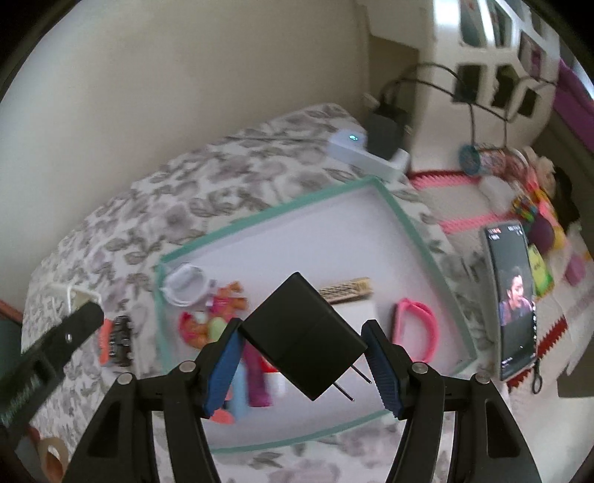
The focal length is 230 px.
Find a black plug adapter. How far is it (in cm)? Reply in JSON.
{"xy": [303, 334], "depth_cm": 9.6}
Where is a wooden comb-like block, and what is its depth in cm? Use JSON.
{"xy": [347, 288], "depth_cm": 20.4}
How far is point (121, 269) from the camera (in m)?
0.29
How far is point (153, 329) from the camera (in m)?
0.24
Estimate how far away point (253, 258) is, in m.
0.26
